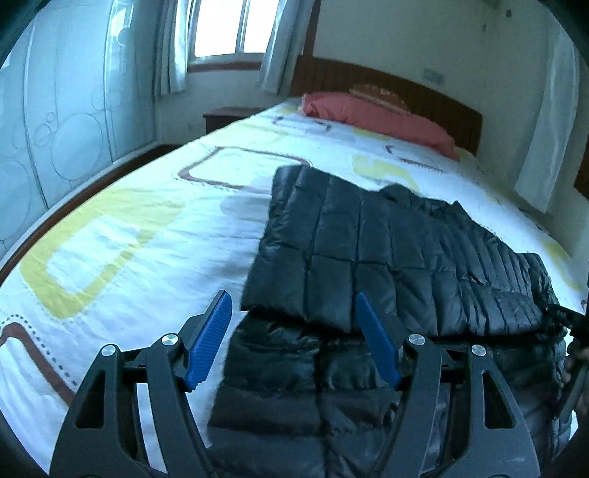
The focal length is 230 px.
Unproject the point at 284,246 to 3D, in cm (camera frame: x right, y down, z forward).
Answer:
(-0.8, 0.6, 19.6)

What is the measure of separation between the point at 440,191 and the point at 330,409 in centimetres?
56.5

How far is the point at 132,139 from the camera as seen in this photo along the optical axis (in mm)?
1470

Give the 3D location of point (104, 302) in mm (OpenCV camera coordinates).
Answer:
(-181, 61, 155)

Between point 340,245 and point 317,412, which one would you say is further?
point 340,245

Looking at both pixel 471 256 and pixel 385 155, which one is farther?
pixel 385 155

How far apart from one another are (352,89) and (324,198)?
1.11m

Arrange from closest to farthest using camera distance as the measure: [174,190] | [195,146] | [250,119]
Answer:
[174,190] → [195,146] → [250,119]

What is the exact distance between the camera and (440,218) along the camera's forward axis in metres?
0.34

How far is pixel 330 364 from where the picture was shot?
138 millimetres

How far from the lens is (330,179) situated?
11.39 inches

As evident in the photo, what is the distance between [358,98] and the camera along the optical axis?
39.46 inches

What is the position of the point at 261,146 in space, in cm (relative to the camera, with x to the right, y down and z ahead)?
(-8.3, -23.0, 53.6)

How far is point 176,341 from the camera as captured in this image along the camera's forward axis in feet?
0.23

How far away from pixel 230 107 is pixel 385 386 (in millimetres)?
1850

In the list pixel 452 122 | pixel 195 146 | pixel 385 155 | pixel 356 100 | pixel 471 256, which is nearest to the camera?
pixel 471 256

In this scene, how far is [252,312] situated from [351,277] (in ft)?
0.27

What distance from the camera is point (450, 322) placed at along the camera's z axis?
0.16m

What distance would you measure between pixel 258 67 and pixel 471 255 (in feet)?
5.72

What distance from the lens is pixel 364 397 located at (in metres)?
0.12

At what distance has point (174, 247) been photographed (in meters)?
0.23

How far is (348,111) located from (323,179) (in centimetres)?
91.1

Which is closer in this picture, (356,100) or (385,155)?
(385,155)
